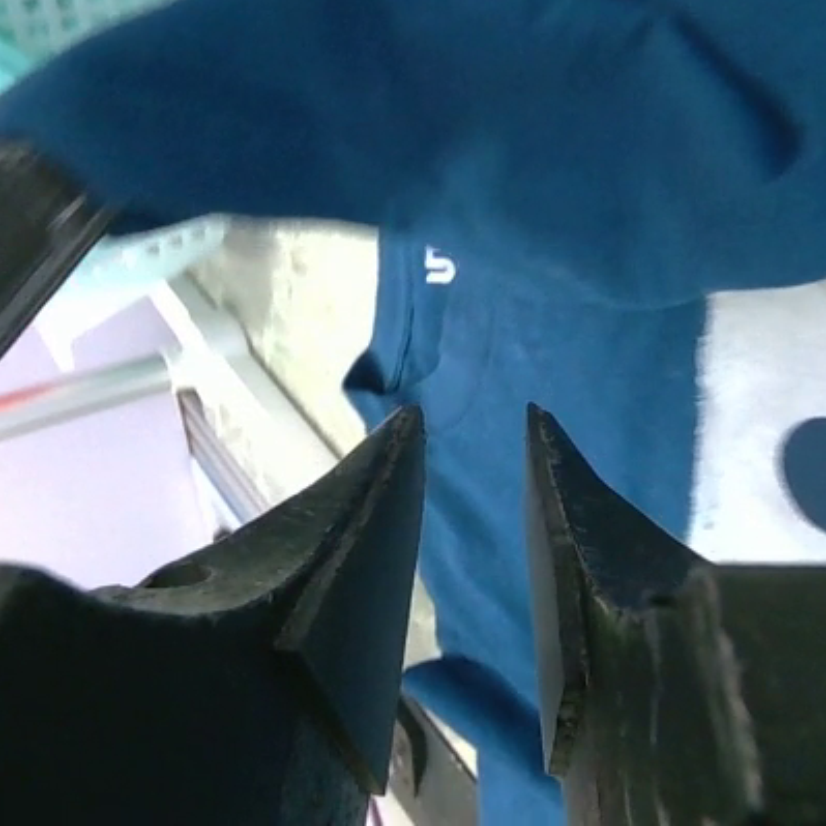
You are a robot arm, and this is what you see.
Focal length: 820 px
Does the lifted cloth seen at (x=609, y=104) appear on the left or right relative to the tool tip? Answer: right
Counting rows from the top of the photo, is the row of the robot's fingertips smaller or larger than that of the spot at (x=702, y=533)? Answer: smaller
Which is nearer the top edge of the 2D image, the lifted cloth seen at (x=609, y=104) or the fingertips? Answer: the lifted cloth seen at (x=609, y=104)
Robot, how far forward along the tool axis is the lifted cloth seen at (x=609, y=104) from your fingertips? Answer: approx. 5.9 cm
